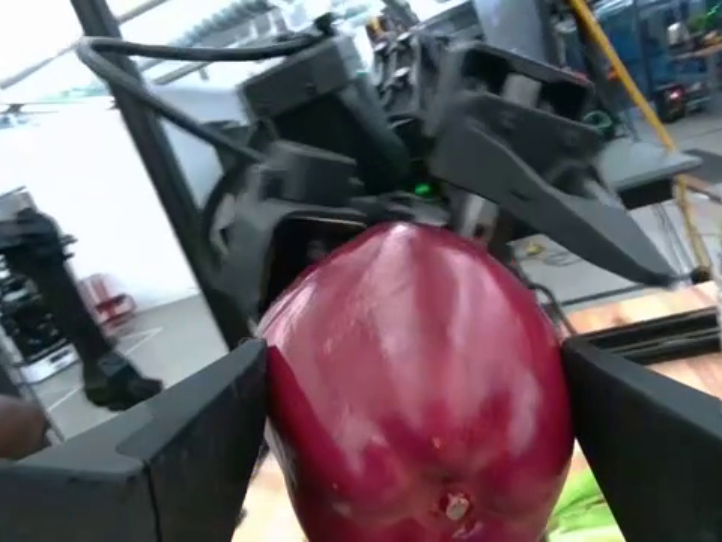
(1) Which is farther away in this picture, the dark red apple located at column 415, row 383 or pixel column 650, row 193?
Solution: pixel column 650, row 193
(2) Tell me how far it is between pixel column 322, row 334 and pixel column 206, row 354. (Unit: metres) Round it. Number only.
Solution: 3.82
(3) Give me the range from the camera to pixel column 322, row 334. (Unit: metres) Round it. Number only.
Solution: 0.09
(4) What distance separates pixel column 650, row 193 from the dark red apple located at column 415, row 383? (Unit: metres) Round it. Number only.
Solution: 0.90
(5) Pixel column 695, row 36 is how far from the camera? (Unit: metres) Round it. Number only.
Solution: 4.64
(6) how far is it pixel column 292, row 301 to pixel column 695, row 36
(Unit: metres) Round it. Number only.
Solution: 6.06
